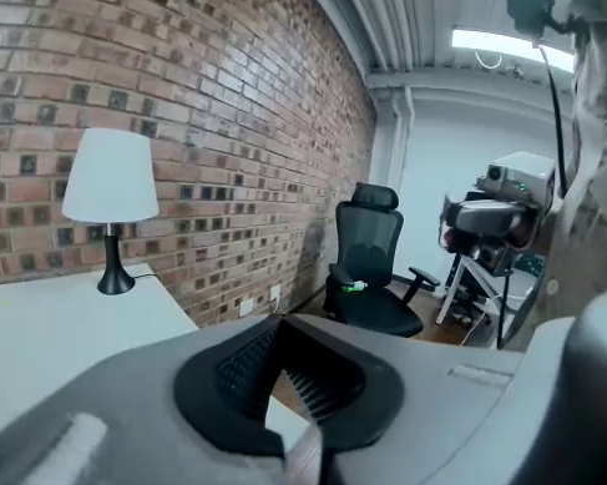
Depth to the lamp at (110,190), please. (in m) about 0.220 m
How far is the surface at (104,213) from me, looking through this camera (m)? about 0.213 m
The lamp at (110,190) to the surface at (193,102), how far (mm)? about 411 mm
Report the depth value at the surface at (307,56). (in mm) about 788 mm
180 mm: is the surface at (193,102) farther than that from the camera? yes
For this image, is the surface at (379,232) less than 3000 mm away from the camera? yes
